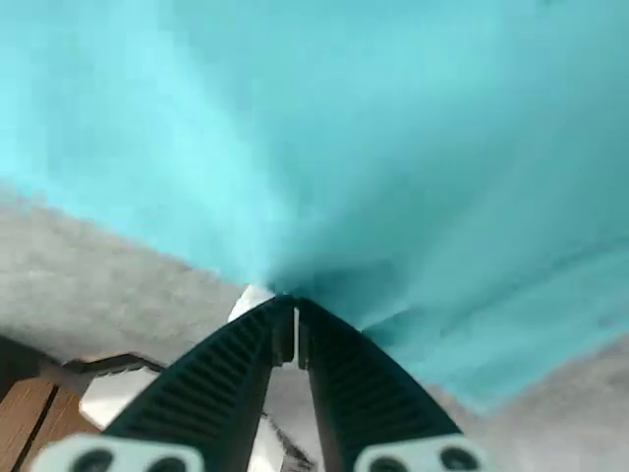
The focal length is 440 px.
Tell me: the spot at [375, 358] or the spot at [446, 372], which is nearer the camera? The spot at [375, 358].
Find the depth of the spot at [206, 90]. Approximately 9.4 centimeters.
From the camera's point of view, is the spot at [166, 34] or the spot at [54, 405] farther away? The spot at [54, 405].
Is the spot at [555, 300] nearer the camera than the spot at [456, 55], or is it the reverse? The spot at [456, 55].
What is the distance between the spot at [555, 300] and the spot at [375, 358], measured point to point? Approximately 5.0 centimeters.
I'm wondering how far the spot at [54, 405] is from the spot at [206, 90]. Approximately 26.7 centimeters.
